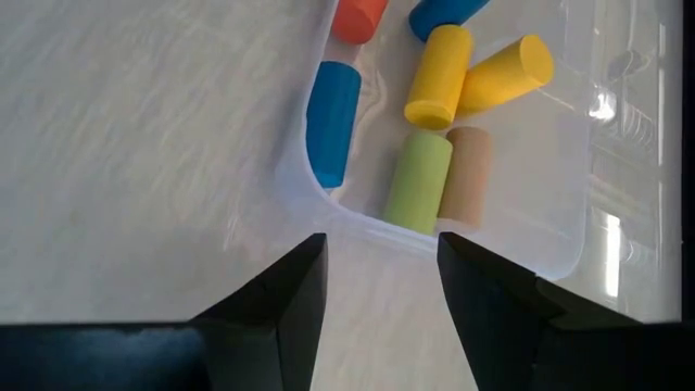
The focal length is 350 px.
**Question:** Distance of the yellow wooden cylinder at (438, 83) relative to the blue block at (331, 112)? [m]
**Answer:** 0.073 m

**Question:** Distance of the yellow wooden cylinder at (438, 83) from the lens? [m]
**Answer:** 0.207 m

**Question:** Ignore everything else; how wide is the blue block at (331, 112)? [m]
**Answer:** 0.023 m

